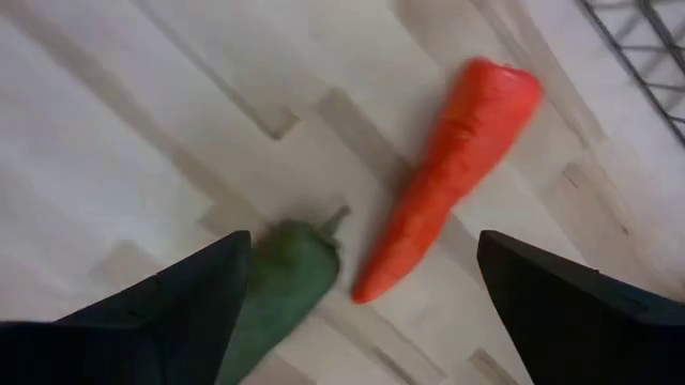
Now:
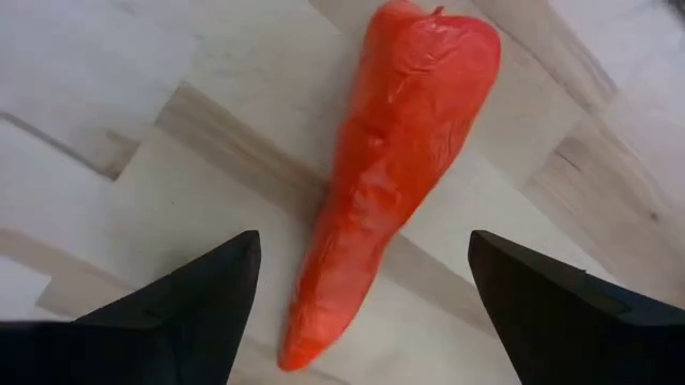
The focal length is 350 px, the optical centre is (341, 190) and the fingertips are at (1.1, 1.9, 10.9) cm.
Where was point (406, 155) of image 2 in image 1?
[475, 151]
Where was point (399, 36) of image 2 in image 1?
[484, 75]
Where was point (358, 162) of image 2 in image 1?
[447, 149]
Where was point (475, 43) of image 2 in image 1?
[531, 84]
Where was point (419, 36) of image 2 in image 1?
[495, 77]
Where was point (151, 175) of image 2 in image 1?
[301, 142]
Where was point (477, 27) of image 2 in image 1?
[530, 78]
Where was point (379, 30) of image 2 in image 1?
[473, 71]
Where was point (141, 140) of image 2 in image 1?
[301, 117]
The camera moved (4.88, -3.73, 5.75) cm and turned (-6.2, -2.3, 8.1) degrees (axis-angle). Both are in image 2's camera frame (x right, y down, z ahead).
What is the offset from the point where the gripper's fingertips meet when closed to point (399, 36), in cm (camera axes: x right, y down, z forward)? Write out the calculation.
Match in image 1: (484, 75)
Lens distortion: small
With the camera's turn undone = (484, 75) rotated by (6.2, 2.3, -8.1) degrees = (486, 7)
Shift in x = 486 - 399 = 87 px
Pixels from centre = 486 - 341 = 145 px
Depth = (focal length * move right - pixels from centre * move ahead) / shift = (350 * 4.88 - 145 * 5.75) / 87 = (1708 - 833.75) / 87 = 874.25 / 87 = 10.0 cm
Right of the camera = (x - centre x) * depth / focal length = (399 - 341) * 10.0 / 350 = 1.7 cm
Down from the camera = (y - centre y) * depth / focal length = (36 - 190) * 10.0 / 350 = -4.4 cm
From the fingertips = (right, down, depth) - fingertips = (1.7, -4.4, 10.0) - (1.1, 1.9, 10.9) = (0.6, -6.3, -0.9) cm
Between the fingers? no
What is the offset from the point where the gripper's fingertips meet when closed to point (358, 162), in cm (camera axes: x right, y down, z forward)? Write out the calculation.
Match in image 1: (447, 149)
Lens distortion: small
With the camera's turn undone = (447, 149) rotated by (6.2, 2.3, -8.1) degrees = (455, 93)
Shift in x = 455 - 358 = 97 px
Pixels from centre = 455 - 341 = 114 px
Depth = (focal length * move right - pixels from centre * move ahead) / shift = (350 * 4.88 - 114 * 5.75) / 97 = (1708 - 655.5) / 97 = 1052.5 / 97 = 10.9 cm
Right of the camera = (x - centre x) * depth / focal length = (358 - 341) * 10.9 / 350 = 0.5 cm
Down from the camera = (y - centre y) * depth / focal length = (162 - 190) * 10.9 / 350 = -0.9 cm
From the fingertips = (right, down, depth) - fingertips = (0.5, -0.9, 10.9) - (1.1, 1.9, 10.9) = (-0.6, -2.8, 0.0) cm
Between the fingers? no
